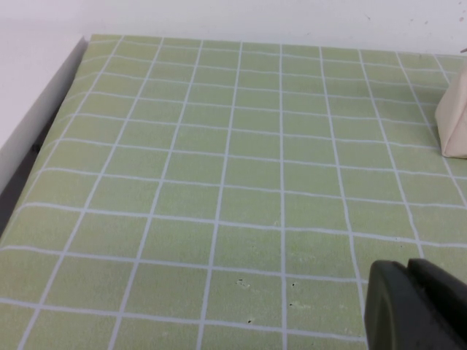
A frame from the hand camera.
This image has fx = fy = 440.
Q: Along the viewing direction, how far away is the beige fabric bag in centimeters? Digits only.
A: 40.6
